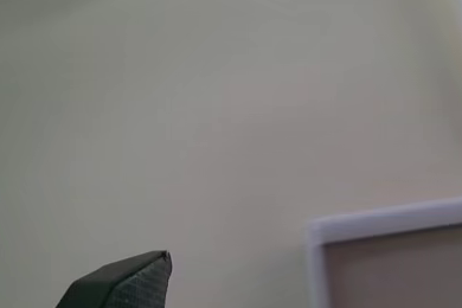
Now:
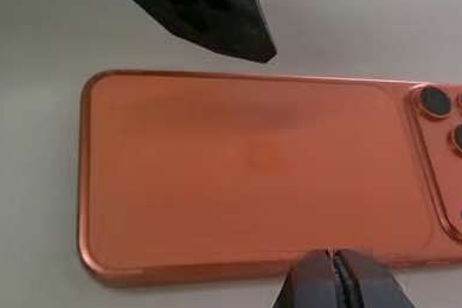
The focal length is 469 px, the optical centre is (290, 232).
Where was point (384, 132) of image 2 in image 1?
out of view
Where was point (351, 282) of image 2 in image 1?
on the gripper
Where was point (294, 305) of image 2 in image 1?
on the gripper
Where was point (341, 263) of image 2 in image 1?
on the gripper
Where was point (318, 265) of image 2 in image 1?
on the gripper
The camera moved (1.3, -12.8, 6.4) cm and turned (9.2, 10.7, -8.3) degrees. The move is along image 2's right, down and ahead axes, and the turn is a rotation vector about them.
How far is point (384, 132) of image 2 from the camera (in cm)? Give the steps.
Same point in image 1: out of view, so can't triangulate
Depth by eye ≈ 19.1 cm
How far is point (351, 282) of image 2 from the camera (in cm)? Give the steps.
Same point in image 1: it moves with the camera, so can't triangulate
Depth by eye ≈ 7.8 cm
